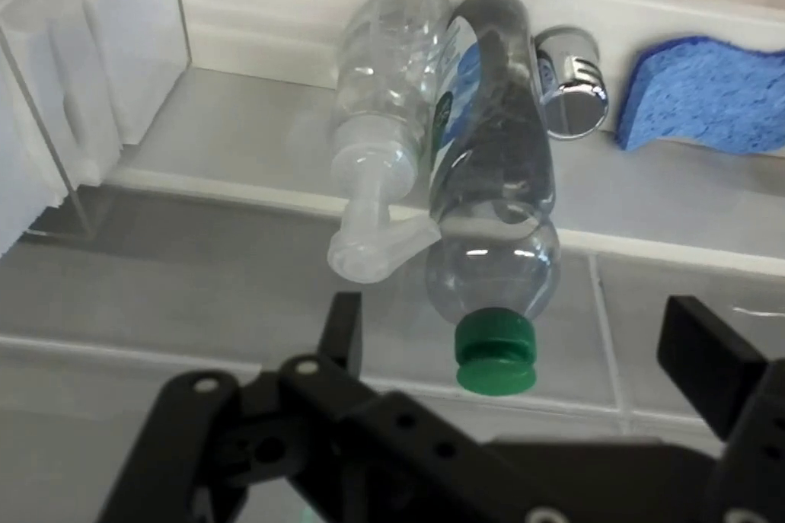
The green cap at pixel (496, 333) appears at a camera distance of nineteen centimetres.
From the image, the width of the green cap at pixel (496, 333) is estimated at three centimetres.
